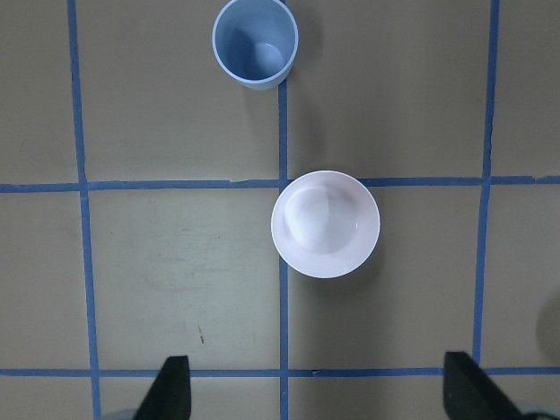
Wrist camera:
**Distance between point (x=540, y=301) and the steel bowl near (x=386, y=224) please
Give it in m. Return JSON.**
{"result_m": null}

**how far is point (x=233, y=365) from the pale pink bowl near (x=325, y=223) in real life
Give it in m. Return JSON.**
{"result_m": 0.214}

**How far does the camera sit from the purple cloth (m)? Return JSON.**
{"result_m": null}

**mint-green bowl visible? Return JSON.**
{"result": false}

**Is the gap between the camera and point (x=194, y=173) smaller than 0.3 meters? Return JSON.**
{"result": false}

